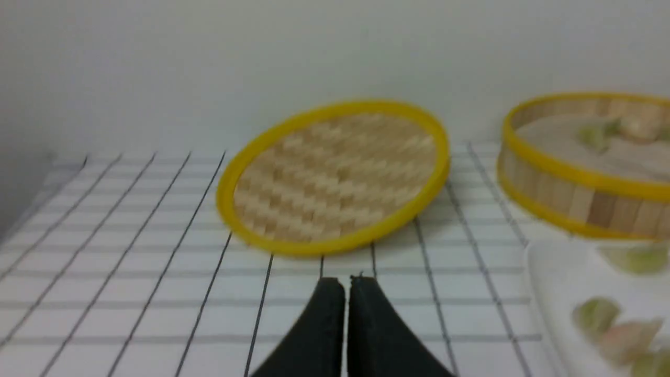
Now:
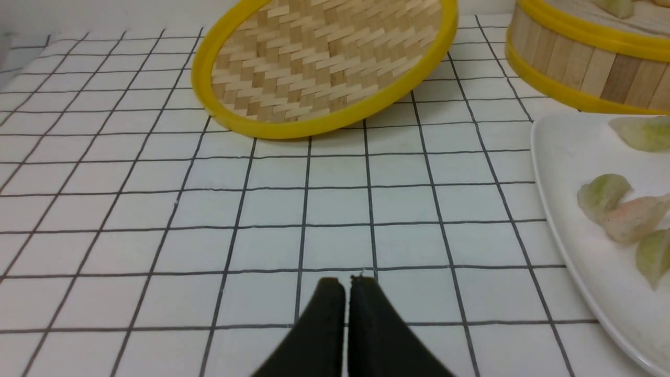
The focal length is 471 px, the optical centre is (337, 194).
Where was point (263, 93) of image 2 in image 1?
[279, 213]
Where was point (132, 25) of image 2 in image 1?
[163, 149]
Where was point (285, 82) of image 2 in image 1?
[299, 205]
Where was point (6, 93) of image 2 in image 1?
[47, 209]
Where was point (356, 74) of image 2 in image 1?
[363, 200]
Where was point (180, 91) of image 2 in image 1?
[205, 209]
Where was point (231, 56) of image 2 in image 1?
[251, 180]
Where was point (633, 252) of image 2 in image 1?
[627, 372]
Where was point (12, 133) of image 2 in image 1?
[49, 247]
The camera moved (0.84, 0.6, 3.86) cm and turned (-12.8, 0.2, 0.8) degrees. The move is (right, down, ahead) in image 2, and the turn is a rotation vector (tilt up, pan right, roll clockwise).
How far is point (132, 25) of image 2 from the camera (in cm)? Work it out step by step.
In image 1: (163, 149)
Lens distortion: small
Without the rotation = (163, 149) rotated by (12.8, -0.2, -0.8) degrees = (151, 41)
Shift in x = 151 - 132 = 19 px
Pixels from centre = 151 - 337 = -186 px
Depth = (focal length × move right - pixels from centre × move ahead) / shift = (471 × 0.84 - (-186) × 3.86) / 19 = (395.64 - (-717.96)) / 19 = 1113.6 / 19 = 58.6 cm
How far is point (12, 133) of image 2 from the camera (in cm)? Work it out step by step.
In image 1: (49, 247)
Lens distortion: small
Without the rotation = (49, 247) rotated by (12.8, -0.2, -0.8) degrees = (47, 145)
Shift in x = 47 - 12 = 35 px
Pixels from centre = 47 - 337 = -290 px
Depth = (focal length × move right - pixels from centre × move ahead) / shift = (471 × 0.84 - (-290) × 3.86) / 35 = (395.64 - (-1119.4)) / 35 = 1515.04 / 35 = 43.3 cm
